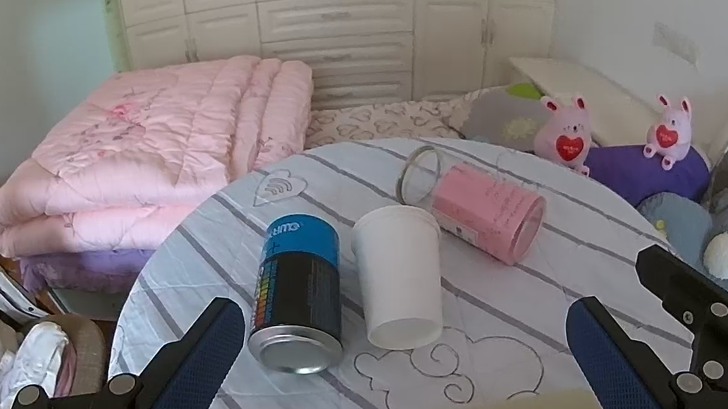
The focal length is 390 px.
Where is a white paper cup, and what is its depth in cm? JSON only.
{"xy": [395, 241], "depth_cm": 27.6}
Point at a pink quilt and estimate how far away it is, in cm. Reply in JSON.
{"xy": [152, 141], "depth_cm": 86.2}
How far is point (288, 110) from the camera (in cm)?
117.0
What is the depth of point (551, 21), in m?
1.910
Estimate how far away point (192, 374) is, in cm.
7.4
